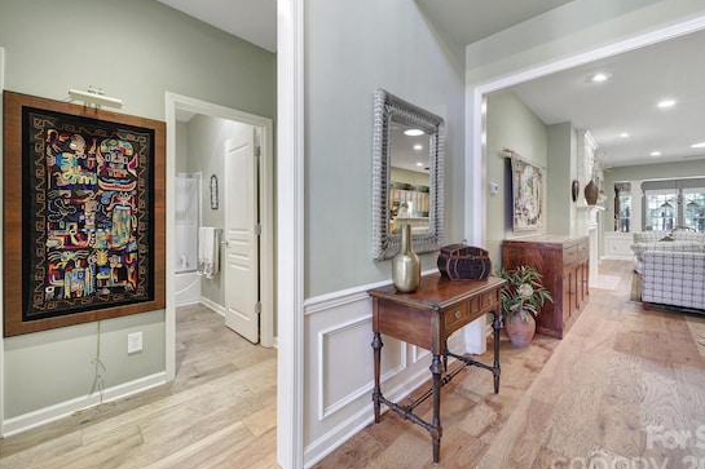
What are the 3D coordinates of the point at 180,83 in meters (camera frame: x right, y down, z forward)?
(-1.23, -1.10, 2.23)

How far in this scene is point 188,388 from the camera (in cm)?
219

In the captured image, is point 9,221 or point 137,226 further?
point 137,226

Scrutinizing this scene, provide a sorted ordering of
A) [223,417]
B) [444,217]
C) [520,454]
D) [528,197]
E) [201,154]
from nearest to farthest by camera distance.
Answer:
[520,454] → [223,417] → [444,217] → [528,197] → [201,154]

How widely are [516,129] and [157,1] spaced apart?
11.7ft

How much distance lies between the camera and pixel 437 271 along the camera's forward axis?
87.7 inches

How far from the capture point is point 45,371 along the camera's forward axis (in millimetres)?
1845

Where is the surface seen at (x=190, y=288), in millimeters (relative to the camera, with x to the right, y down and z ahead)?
(-2211, 740, 4370)

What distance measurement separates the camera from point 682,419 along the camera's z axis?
5.50 feet

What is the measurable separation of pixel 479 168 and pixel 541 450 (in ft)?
6.13

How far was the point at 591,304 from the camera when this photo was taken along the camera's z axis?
3.90 m

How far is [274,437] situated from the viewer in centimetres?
168

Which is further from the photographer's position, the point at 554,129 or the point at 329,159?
the point at 554,129

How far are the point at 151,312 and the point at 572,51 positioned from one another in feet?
11.0

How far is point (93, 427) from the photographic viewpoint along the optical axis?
181cm

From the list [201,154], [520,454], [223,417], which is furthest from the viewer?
[201,154]

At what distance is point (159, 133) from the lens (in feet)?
7.10

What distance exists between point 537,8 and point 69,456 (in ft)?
12.3

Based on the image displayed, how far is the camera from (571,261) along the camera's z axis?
3.03m

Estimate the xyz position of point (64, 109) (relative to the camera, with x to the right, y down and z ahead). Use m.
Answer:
(-1.65, -0.72, 1.82)

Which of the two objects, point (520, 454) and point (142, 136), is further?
point (142, 136)

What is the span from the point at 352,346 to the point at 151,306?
1.48 metres

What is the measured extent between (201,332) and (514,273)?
320 cm
